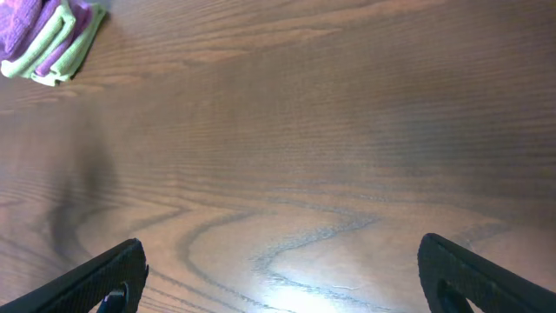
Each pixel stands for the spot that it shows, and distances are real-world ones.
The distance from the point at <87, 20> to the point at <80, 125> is 186 mm.
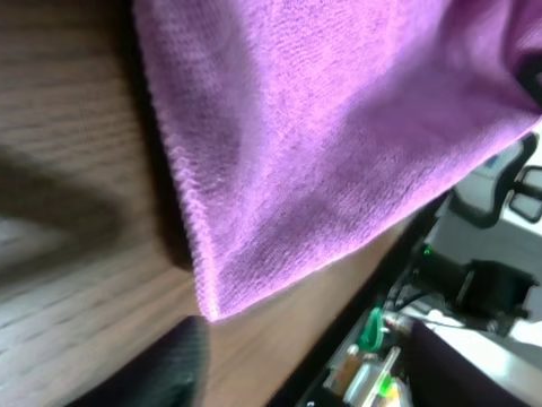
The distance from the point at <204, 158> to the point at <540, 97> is 222 mm.
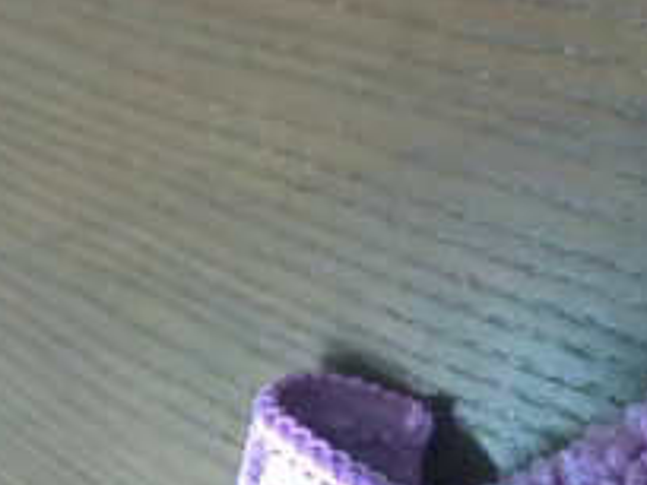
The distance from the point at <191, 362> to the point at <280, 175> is 34 mm.
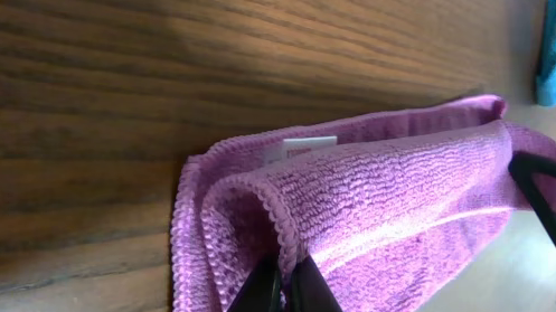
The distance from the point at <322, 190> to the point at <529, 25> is 379 mm.
